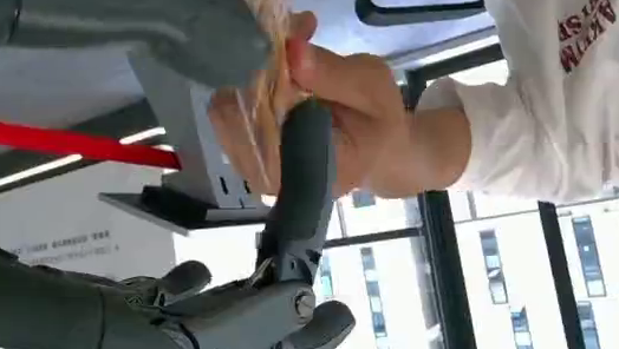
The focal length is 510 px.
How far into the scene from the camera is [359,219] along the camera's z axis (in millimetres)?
3687

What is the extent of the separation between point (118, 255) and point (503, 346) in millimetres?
2513

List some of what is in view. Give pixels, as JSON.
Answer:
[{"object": "thin tan card", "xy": [273, 31]}]

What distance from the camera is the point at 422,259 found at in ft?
11.190

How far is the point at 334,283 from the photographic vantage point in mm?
3644

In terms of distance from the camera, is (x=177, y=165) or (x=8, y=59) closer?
(x=177, y=165)

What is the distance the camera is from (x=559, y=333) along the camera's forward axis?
3018 mm

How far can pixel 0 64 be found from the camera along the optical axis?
2477 millimetres

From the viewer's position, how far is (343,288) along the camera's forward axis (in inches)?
142.02

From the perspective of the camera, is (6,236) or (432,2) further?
(6,236)

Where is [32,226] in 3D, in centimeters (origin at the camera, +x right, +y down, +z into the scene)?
(-215.9, 41.0, 379.3)

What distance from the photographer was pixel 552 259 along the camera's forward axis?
3084 mm

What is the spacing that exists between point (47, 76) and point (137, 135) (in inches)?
29.14

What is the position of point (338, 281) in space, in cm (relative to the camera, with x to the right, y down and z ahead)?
(19.7, 75.9, 363.5)

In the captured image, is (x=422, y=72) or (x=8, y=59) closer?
(x=8, y=59)

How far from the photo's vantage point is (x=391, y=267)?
3491 mm

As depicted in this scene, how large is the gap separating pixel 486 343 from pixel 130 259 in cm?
231.3

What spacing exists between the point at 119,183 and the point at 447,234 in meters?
2.225
